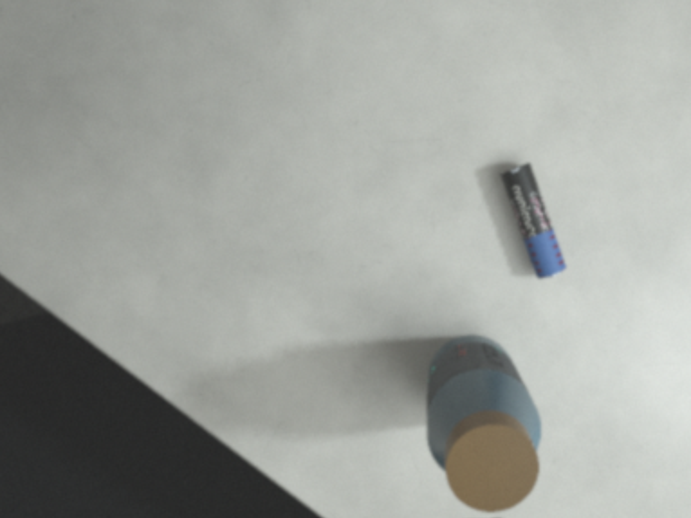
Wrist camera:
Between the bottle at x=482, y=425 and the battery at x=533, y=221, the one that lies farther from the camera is the battery.
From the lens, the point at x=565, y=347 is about 265 mm away.
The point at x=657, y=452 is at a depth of 262 mm.
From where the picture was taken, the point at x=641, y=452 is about 263 mm away.
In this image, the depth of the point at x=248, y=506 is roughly 789 mm.
